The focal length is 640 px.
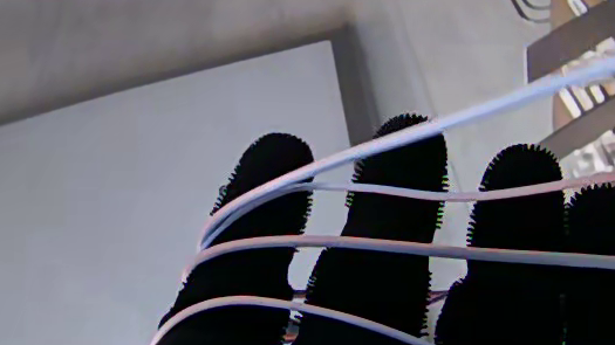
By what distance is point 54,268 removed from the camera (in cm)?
64.8

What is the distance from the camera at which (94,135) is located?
29.56 inches

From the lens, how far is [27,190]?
727 millimetres

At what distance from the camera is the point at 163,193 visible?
66.5 centimetres

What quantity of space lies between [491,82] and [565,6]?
0.143m

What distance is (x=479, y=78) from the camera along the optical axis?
647 mm

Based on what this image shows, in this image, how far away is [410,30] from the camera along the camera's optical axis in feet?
2.380

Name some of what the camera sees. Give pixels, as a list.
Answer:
- cable (421,243)

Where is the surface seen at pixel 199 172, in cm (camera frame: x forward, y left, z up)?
(66.9, 11.2, 0.2)

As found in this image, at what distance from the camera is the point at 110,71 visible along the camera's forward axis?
0.817 meters

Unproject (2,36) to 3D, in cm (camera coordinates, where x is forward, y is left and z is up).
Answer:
(92.7, 44.9, 20.1)

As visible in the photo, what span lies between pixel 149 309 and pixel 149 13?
45.0 cm

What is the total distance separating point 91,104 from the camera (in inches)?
30.92
